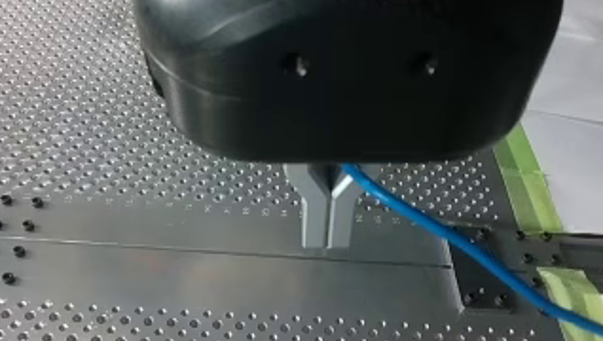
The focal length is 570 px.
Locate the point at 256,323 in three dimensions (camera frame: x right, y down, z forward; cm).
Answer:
(-4.0, 13.6, 50.7)

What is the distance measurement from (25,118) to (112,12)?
0.784 feet

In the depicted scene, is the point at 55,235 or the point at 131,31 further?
the point at 131,31

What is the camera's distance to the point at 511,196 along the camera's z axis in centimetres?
66.1

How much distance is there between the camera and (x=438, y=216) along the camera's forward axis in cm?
62.3

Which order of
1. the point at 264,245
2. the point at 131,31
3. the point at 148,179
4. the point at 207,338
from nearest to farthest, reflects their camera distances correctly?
the point at 207,338 → the point at 264,245 → the point at 148,179 → the point at 131,31

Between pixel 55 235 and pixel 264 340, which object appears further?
pixel 55 235

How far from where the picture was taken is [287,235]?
58.0 centimetres

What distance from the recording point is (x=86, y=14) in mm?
806

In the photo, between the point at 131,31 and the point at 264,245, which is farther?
the point at 131,31

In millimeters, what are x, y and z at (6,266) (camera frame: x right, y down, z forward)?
(-268, 87, 515)

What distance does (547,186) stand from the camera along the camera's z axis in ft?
2.228

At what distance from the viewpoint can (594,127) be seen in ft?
2.535

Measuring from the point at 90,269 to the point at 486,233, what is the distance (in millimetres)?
400

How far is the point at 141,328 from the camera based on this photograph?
48.8 cm

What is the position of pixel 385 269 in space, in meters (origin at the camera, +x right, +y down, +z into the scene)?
(0.083, 0.098, 0.567)

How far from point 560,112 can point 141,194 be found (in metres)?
0.555

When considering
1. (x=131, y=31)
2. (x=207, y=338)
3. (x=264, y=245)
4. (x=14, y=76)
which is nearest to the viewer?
(x=207, y=338)

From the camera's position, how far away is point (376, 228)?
1.973 ft

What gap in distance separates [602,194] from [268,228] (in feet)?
1.309

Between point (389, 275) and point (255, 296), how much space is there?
5.32 inches

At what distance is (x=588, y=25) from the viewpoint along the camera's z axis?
995 mm

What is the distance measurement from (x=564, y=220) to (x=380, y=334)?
272 mm
